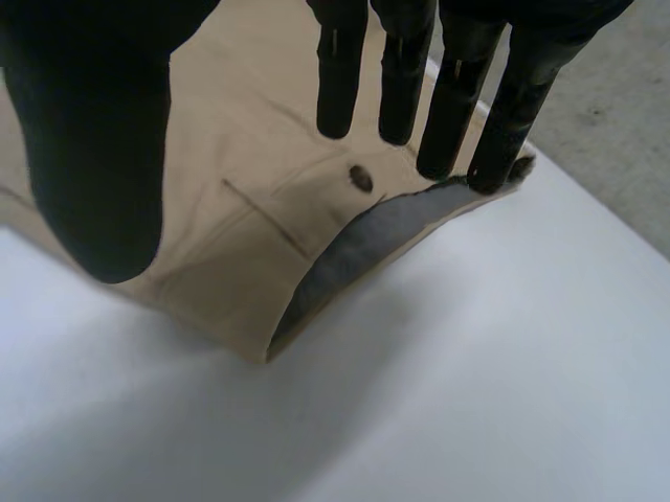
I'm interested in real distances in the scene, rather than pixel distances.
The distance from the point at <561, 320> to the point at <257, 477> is thirty centimetres.
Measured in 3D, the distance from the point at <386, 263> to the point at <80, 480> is twenty-four centimetres.
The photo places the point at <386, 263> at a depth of thirty-four centimetres.
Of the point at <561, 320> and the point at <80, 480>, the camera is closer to the point at <80, 480>.
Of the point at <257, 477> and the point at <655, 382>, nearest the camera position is the point at <257, 477>.
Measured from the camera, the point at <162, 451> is twenty-one centimetres away.
